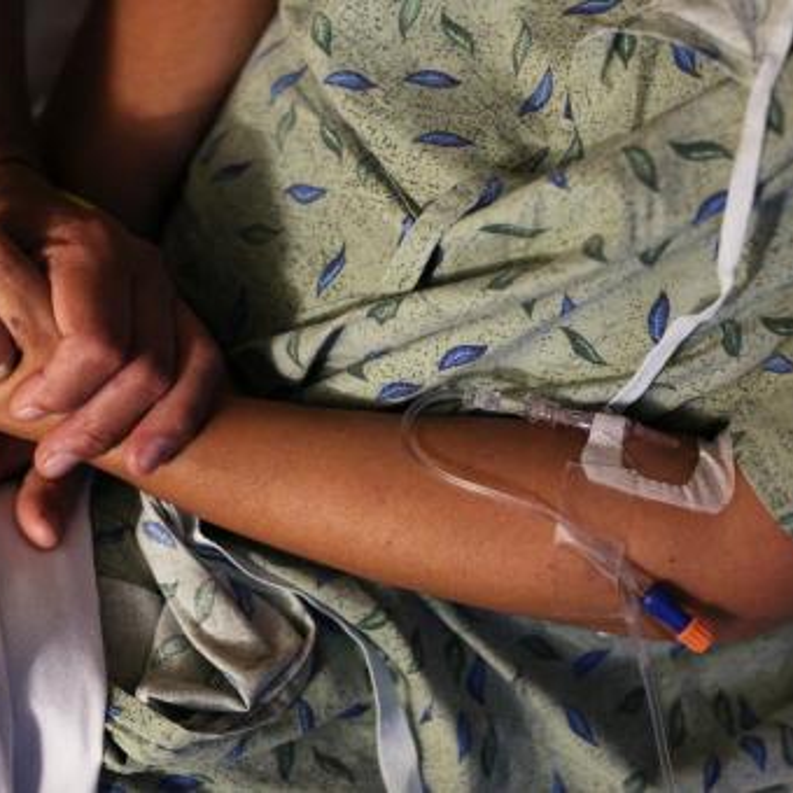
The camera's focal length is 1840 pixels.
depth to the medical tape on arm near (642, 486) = 74.0 cm.
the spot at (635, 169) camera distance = 70.3 cm.
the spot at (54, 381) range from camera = 73.6 cm.
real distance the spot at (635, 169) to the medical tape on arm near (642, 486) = 12.9 cm.
